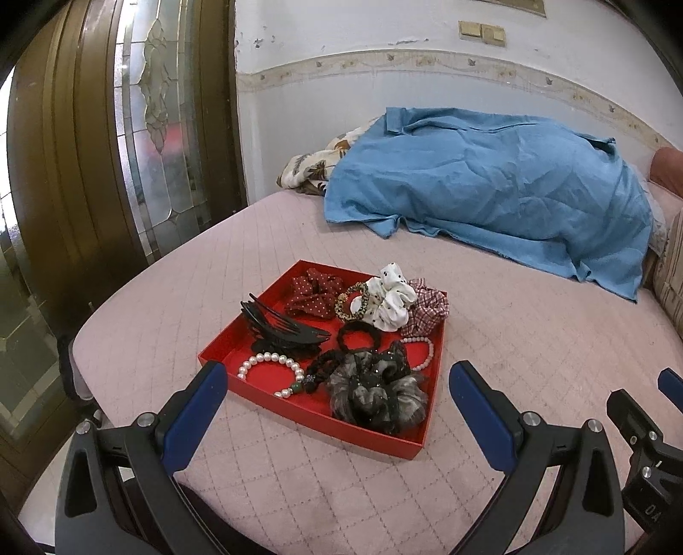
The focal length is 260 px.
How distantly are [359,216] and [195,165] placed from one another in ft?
2.441

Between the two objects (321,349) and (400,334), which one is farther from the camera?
(400,334)

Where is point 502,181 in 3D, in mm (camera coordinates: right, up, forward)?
(387, 249, 497)

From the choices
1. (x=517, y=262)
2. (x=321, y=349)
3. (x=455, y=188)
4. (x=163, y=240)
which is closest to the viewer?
(x=321, y=349)

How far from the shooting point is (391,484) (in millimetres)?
172

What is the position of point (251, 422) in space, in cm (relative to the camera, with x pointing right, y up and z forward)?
(-8.6, -13.3, 22.2)

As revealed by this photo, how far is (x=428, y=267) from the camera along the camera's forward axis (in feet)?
1.559

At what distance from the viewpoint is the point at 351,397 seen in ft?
0.666

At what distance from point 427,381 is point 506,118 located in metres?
0.884

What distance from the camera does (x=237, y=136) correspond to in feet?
3.218

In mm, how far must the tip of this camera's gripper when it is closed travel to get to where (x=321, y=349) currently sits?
170

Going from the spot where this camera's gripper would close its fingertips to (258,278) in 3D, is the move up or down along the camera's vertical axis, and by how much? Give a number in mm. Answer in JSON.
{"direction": "up", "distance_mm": 47}

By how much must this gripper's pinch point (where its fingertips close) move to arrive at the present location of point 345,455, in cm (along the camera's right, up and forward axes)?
(0.5, -11.4, 6.6)

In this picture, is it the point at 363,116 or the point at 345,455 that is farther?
the point at 363,116

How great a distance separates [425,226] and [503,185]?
22.9 cm

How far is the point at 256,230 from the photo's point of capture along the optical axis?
24.46 inches

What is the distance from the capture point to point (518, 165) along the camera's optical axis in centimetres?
47.7

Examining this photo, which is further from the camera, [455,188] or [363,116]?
[363,116]

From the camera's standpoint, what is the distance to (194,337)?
313 millimetres

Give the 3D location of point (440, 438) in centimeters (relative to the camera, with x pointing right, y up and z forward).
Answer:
(9.6, -14.5, 20.6)

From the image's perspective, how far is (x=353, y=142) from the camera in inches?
29.70

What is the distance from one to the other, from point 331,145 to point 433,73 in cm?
47.3

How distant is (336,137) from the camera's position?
2.798ft

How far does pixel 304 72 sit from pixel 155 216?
829 millimetres

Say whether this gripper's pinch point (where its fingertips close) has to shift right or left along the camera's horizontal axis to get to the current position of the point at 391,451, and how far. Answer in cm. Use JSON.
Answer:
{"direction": "right", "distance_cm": 4.5}

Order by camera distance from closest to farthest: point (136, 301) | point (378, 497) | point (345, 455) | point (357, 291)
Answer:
point (378, 497), point (345, 455), point (357, 291), point (136, 301)

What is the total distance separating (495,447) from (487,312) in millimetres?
352
